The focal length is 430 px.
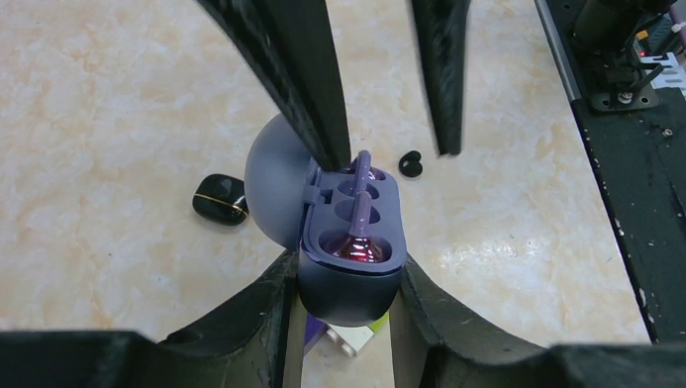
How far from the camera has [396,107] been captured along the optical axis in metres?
0.452

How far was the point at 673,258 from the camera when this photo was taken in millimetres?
368

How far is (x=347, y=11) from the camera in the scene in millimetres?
519

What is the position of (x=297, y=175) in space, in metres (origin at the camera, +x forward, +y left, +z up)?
(0.112, 0.012, 0.005)

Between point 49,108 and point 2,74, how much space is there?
8.5cm

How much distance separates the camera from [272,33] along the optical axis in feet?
0.240

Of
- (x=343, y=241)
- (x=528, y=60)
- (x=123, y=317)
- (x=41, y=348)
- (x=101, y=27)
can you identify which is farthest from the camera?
(x=101, y=27)

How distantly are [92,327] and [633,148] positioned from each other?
1.729ft

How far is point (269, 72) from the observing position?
76mm

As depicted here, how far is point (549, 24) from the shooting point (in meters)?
0.497

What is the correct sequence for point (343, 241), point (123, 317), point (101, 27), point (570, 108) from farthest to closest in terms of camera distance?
point (101, 27)
point (570, 108)
point (123, 317)
point (343, 241)

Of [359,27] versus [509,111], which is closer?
[509,111]

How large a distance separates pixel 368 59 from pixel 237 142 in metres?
0.174

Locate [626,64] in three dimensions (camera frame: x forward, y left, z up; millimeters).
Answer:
(454, -303, 138)

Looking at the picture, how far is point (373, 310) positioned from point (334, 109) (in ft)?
0.162

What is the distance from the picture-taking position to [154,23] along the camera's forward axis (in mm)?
520

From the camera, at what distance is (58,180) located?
42.4 centimetres

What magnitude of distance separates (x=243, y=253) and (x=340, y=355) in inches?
4.87

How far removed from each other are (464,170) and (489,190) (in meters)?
0.030

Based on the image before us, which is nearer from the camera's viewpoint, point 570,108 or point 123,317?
point 123,317

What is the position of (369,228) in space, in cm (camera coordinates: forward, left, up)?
(11.2, -0.7, -0.9)

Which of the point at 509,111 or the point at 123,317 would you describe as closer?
the point at 123,317

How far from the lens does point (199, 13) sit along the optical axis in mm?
525
